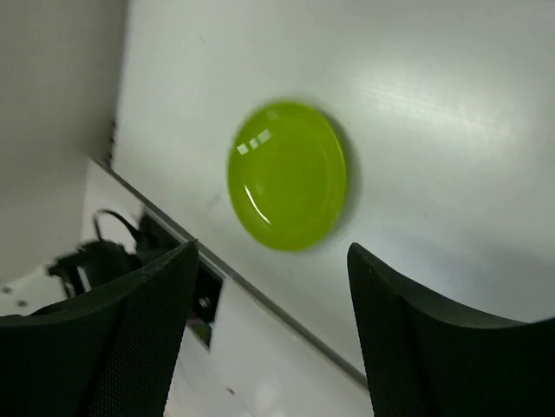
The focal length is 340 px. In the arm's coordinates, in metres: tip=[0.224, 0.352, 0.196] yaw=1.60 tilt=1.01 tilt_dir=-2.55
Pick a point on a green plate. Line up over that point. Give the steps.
Green plate: pixel (288, 175)
Going straight down, the gripper lands at: (413, 217)
Gap right in the image ≈ -0.124 m
Gap up in the image ≈ 0.035 m
Image right, in the arm's axes = (cos(yaw), sin(yaw)) = (cos(1.60), sin(1.60)) = (-0.029, 1.000)
Image up, in the arm's axes = (-sin(yaw), cos(yaw)) = (-1.000, -0.029)
Move = gap right * image right + gap up * image up = -0.124 * (-0.029, 1.000) + 0.035 * (-1.000, -0.029) = (-0.031, -0.125) m
Target = tip + move = (0.224, 0.352) + (-0.031, -0.125) = (0.193, 0.227) m
Distance to move = sqrt((-0.031)^2 + (-0.125)^2) = 0.129 m
Lined up before the move (within 0.02 m)? 0.129 >= 0.02, so no
